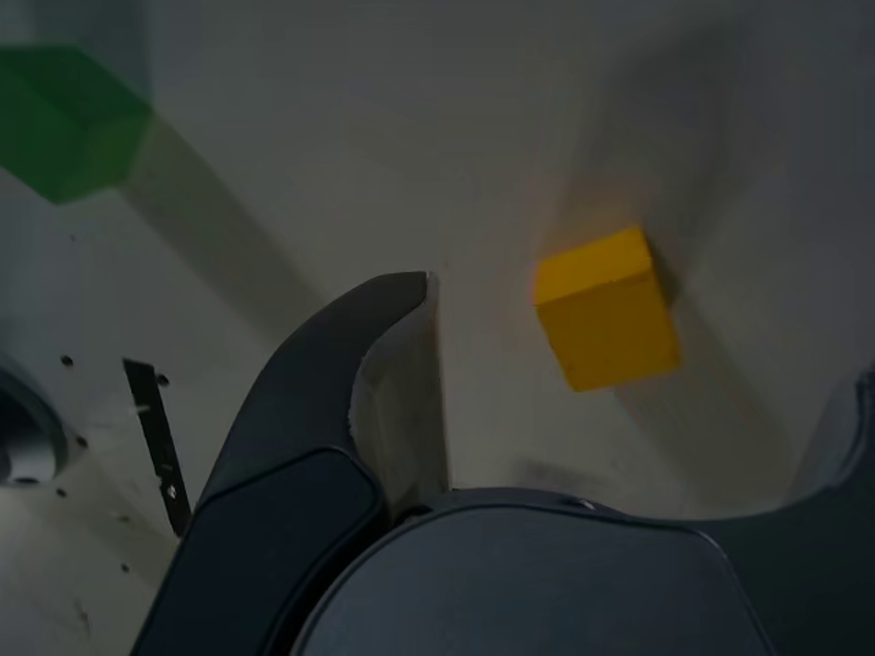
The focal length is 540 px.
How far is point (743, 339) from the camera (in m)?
0.21
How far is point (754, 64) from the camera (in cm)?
16.7
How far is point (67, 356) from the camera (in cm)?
31.2
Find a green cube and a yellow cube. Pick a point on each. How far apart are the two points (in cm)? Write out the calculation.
Green cube: pixel (69, 122), depth ≈ 19.3 cm
Yellow cube: pixel (604, 308), depth ≈ 17.7 cm
Offset across the image ≈ 20.2 cm
Depth offset = 19.3 − 17.7 = 1.6 cm
Total distance = √(offset across the image² + depth offset²) = √(20.2² + 1.6²) = 20.3 cm
